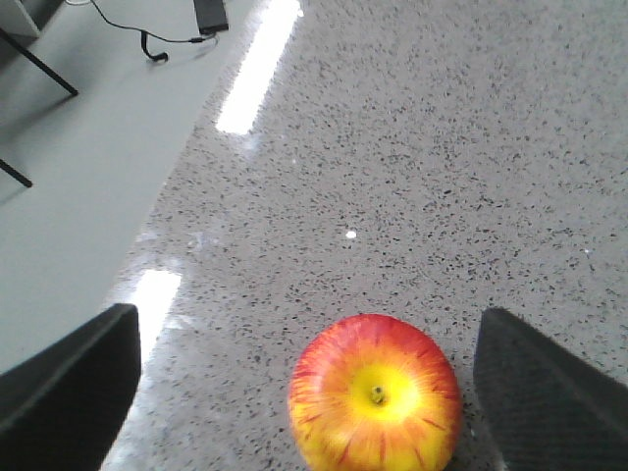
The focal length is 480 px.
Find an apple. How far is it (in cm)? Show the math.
Pixel: (376, 406)
Endpoints: (288, 392), (459, 392)
Size in pixels = 459 - 288 = 171 px
True size ≈ 7.1 cm
Depth = focal length * true size / size in pixels = 480 * 7.1 / 171 = 19.9 cm
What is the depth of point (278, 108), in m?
0.36
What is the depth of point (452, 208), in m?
0.31
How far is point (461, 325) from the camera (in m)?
0.27
